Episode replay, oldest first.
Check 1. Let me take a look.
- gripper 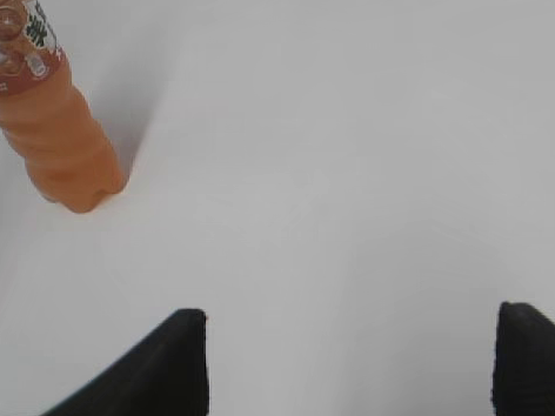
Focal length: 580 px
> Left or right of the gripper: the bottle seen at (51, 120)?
Left, that's it.
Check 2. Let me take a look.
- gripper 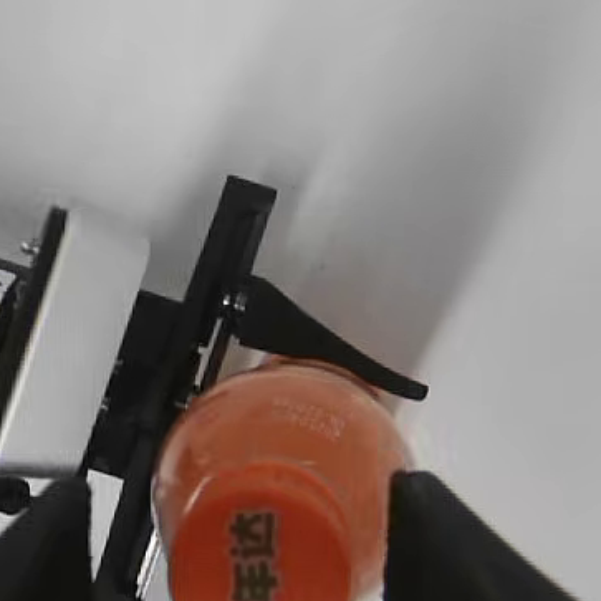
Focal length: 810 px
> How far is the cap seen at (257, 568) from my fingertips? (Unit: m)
0.005 meters, roughly.
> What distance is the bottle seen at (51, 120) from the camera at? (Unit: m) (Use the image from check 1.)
It's 0.371 meters away.
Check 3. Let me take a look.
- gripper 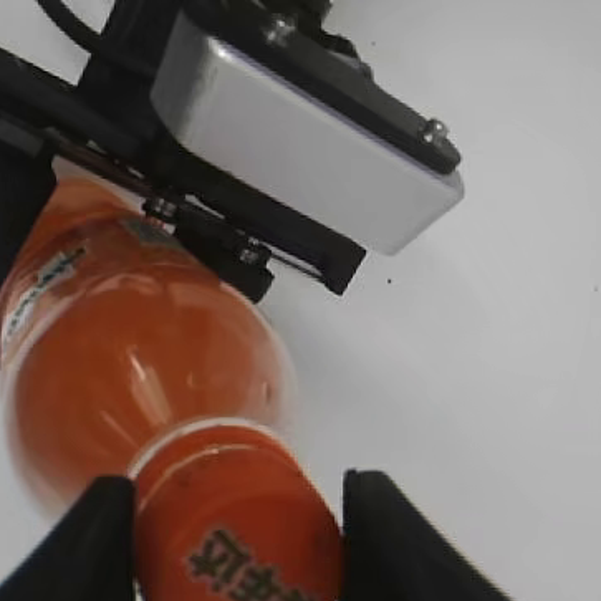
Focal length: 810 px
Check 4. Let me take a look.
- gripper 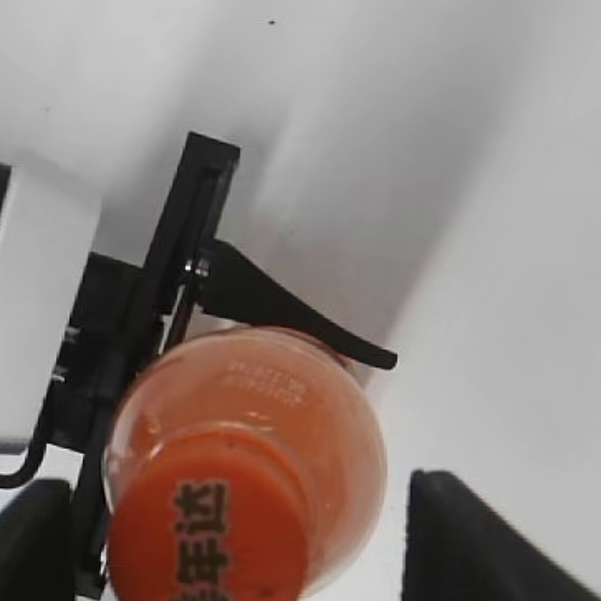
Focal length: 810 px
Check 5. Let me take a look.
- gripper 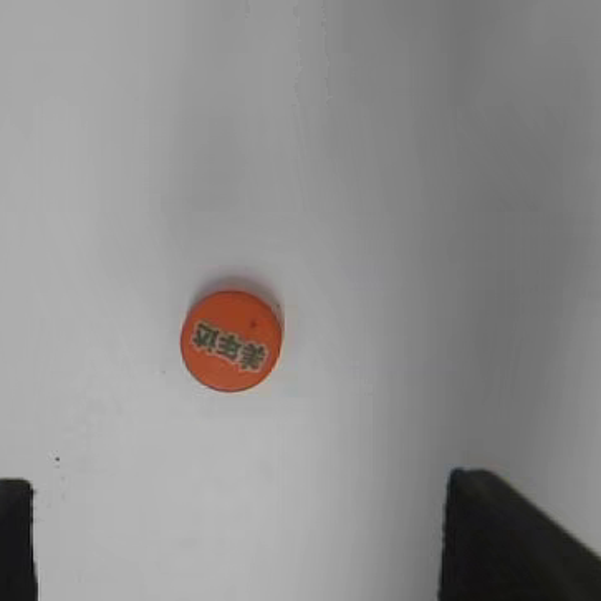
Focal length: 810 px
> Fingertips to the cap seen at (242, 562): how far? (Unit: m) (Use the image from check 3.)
About 0.011 meters from the cap seen at (242, 562).
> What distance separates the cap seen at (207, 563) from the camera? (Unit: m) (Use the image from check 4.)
0.112 meters.
